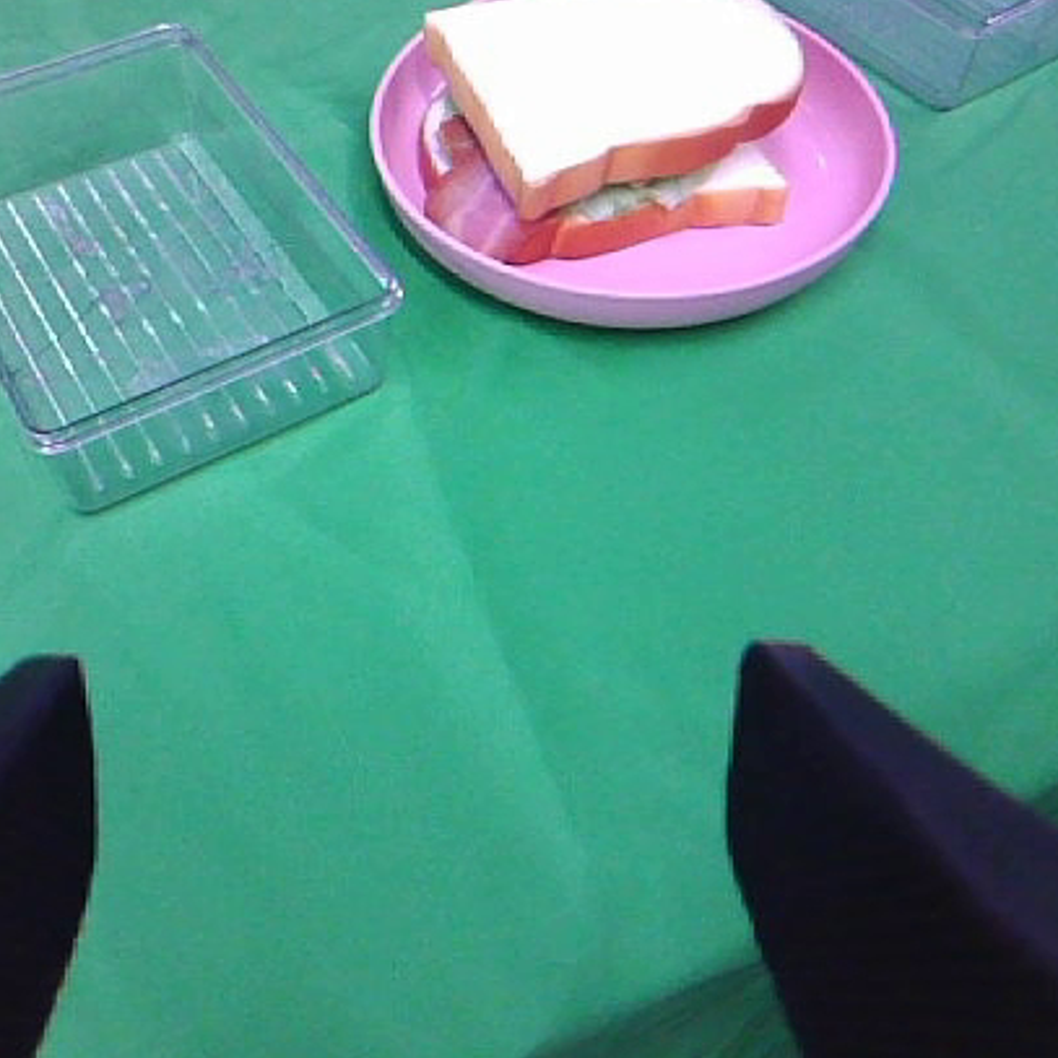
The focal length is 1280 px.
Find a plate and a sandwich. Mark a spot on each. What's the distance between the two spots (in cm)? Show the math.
Plate: pixel (835, 146), depth: about 53.8 cm
Sandwich: pixel (604, 110), depth: about 49.1 cm
Gap across the image: about 10.4 cm
Depth gap = 53.8 - 49.1 = 4.7 cm
Distance = sqrt(gap across the image^2 + depth gap^2) = sqrt(10.4^2 + 4.7^2) = 11.4 cm
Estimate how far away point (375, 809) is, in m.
0.369
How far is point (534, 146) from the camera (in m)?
0.476
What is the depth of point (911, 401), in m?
0.466
